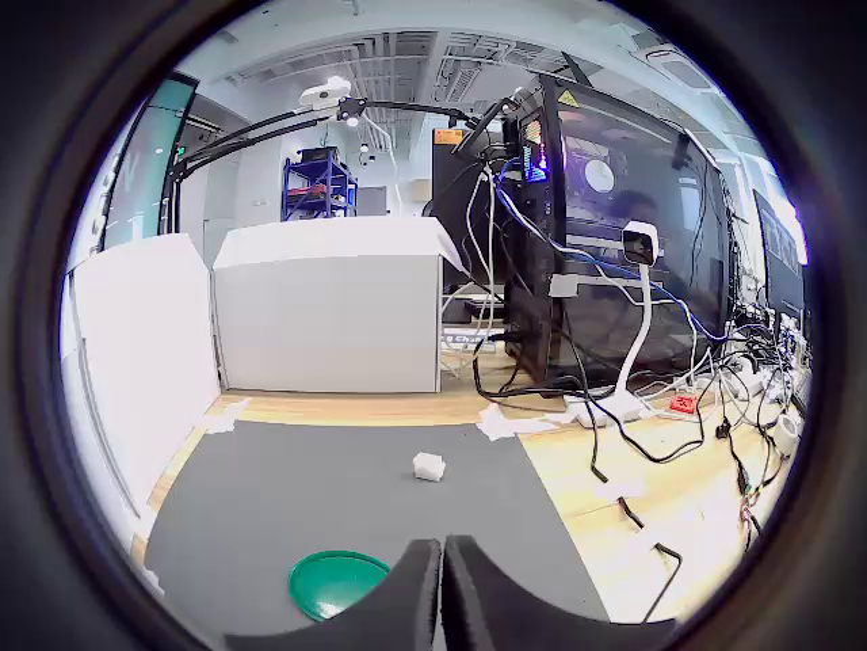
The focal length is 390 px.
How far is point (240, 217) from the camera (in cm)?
399.4
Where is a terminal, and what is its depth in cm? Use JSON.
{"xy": [427, 467], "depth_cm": 34.8}
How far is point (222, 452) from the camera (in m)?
0.35
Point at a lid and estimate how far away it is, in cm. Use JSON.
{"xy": [333, 581], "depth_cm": 20.4}
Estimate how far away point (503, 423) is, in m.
0.46
